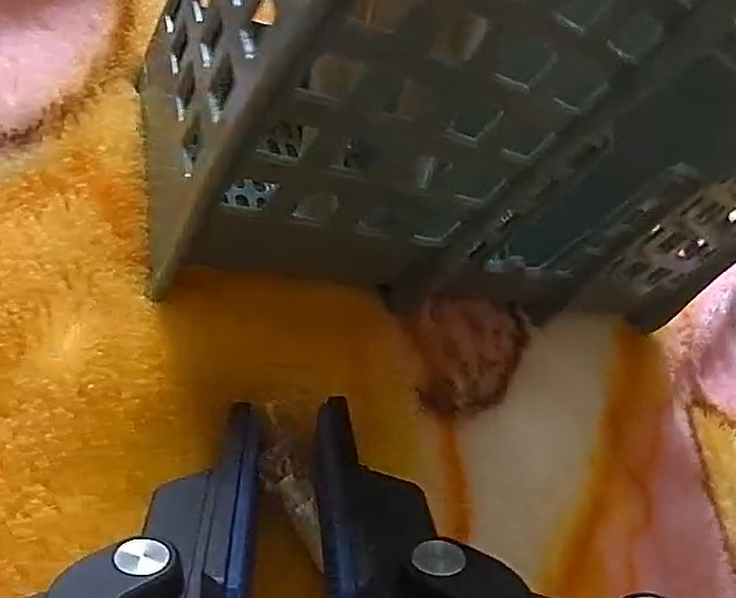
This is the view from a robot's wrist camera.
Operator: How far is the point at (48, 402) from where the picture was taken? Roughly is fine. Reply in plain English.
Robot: Roughly 100mm from the viewpoint.
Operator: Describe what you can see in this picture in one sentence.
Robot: A dark gripper with a thin brownish object between its jaws is in front of a greyish-green perforated basket on a fuzzy orange, pink and cream blanket.
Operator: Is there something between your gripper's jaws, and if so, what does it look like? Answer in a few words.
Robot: A thin, pointed, brownish translucent object
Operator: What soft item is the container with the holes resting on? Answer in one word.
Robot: Blanket
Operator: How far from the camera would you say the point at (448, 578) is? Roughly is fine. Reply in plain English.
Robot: The depth is 77mm.
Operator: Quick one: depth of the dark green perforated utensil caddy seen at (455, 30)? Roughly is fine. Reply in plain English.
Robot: Somewhere near 92mm.
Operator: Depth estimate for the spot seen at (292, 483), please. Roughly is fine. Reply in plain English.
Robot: 118mm, roughly.
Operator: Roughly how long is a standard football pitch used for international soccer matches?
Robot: About 100 to 110 metres
